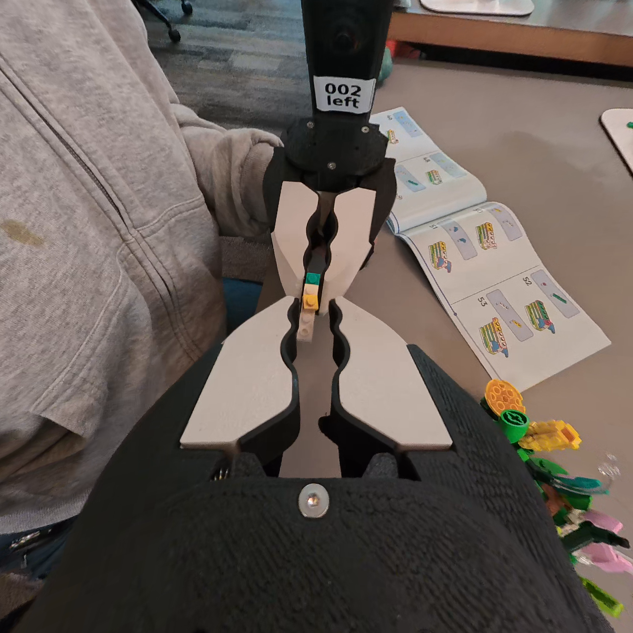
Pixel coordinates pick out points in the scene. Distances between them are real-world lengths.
The direct distance between the spot at pixel (286, 206) and the spot at pixel (569, 203) works out to 14.1 inches.
Depth-wise, the spot at pixel (569, 203) exceeds the spot at pixel (562, 319) by 2.3 inches.
The estimated depth of the spot at pixel (423, 156) from the camera is 13.5 inches.
Relative to the camera, the spot at pixel (286, 206) sits at a depth of 7.0 inches.
The spot at pixel (546, 254) is at a depth of 11.4 inches.
In this photo, of the spot at pixel (219, 253) and the spot at pixel (447, 32), the one closer to the camera is the spot at pixel (219, 253).
